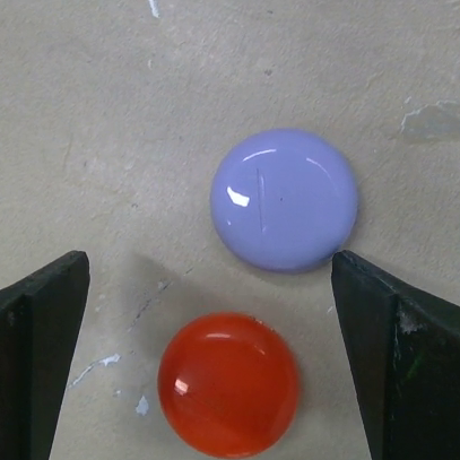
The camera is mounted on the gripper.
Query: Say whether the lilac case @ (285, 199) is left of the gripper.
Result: No.
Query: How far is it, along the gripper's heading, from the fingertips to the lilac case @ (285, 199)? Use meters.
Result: 0.015
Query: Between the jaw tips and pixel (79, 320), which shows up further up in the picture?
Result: The jaw tips.
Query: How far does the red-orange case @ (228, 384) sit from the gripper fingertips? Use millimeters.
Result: 42
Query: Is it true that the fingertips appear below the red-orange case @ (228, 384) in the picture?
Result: No.
